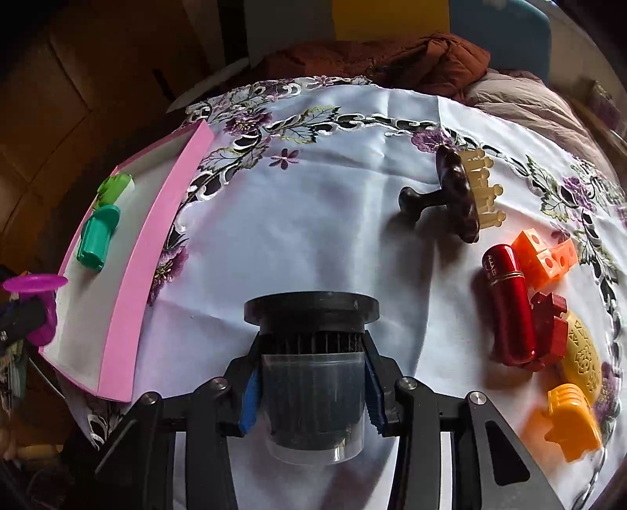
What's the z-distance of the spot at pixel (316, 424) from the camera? Maybe 74 mm.
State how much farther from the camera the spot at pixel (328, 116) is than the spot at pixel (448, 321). About 108 mm further away.
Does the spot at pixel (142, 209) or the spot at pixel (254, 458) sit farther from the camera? That would be the spot at pixel (142, 209).
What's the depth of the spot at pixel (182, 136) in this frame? Somewhere near 239 mm.
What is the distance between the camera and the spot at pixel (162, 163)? Somewhere near 255 mm.
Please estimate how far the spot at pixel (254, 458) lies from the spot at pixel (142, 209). approx 258 mm
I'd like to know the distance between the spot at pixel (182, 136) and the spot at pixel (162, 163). About 47 mm apart.
